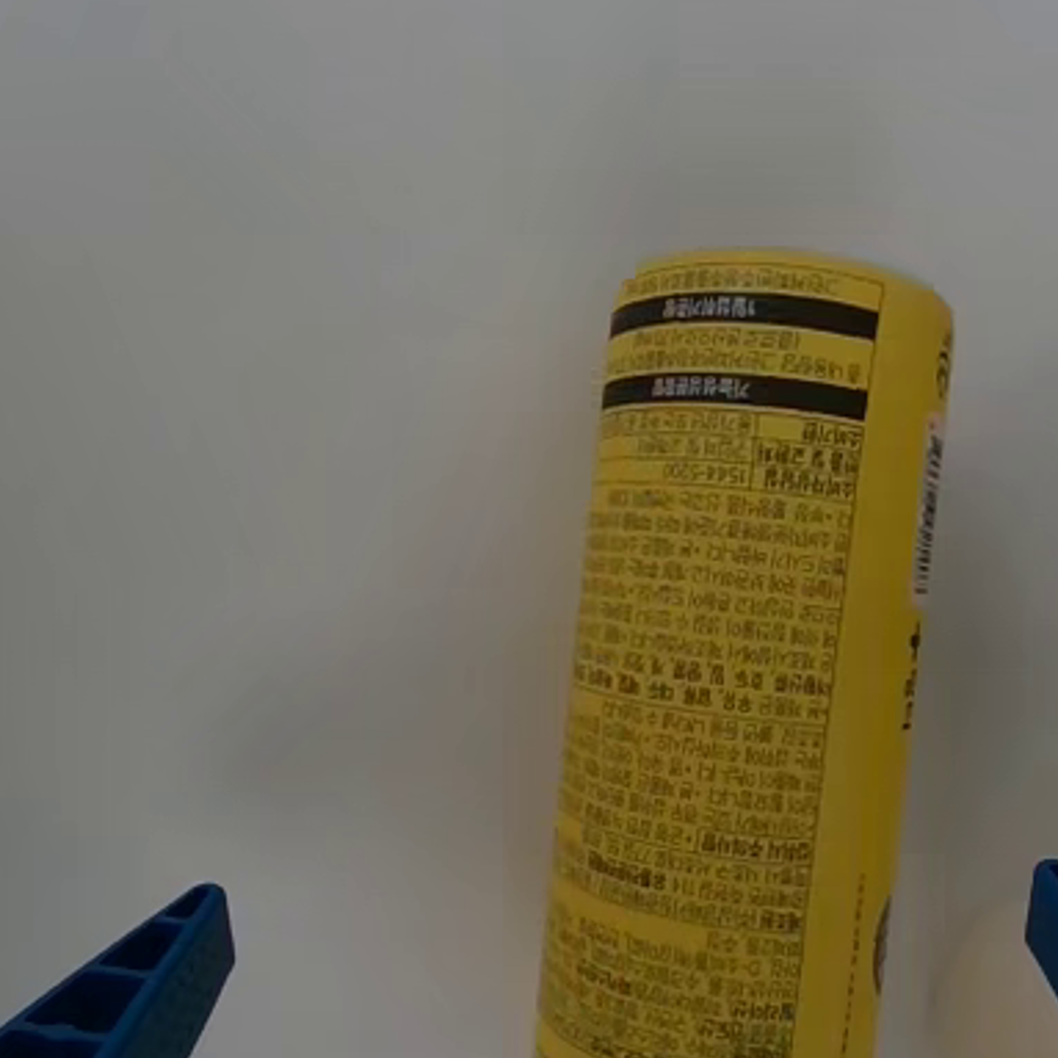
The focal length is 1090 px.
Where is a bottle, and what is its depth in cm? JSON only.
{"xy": [766, 482], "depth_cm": 17.3}
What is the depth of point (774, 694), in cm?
17.4
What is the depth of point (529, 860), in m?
0.232
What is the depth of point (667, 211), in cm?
23.5
